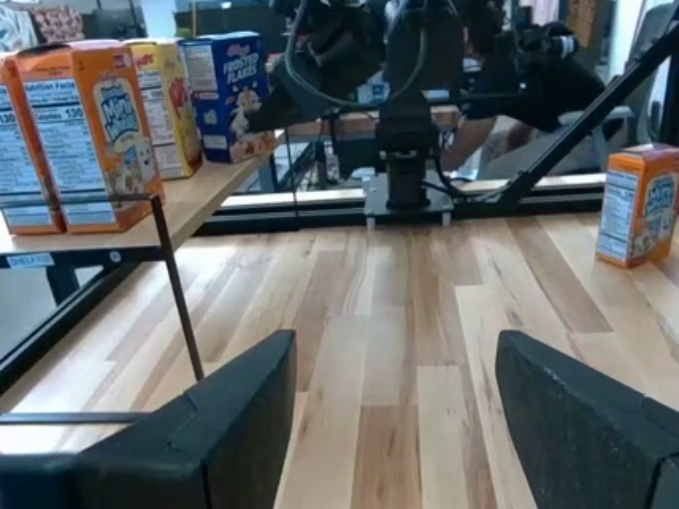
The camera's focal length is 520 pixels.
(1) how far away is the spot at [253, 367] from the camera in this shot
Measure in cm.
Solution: 9 centimetres or so.
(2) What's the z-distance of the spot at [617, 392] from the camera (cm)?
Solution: 7 centimetres or so.
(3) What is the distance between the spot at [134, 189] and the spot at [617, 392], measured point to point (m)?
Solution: 0.37 metres
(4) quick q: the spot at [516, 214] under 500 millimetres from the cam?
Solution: no
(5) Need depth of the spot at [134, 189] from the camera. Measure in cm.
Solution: I'd say 38 centimetres.
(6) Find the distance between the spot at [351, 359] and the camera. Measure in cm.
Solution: That's 45 centimetres.
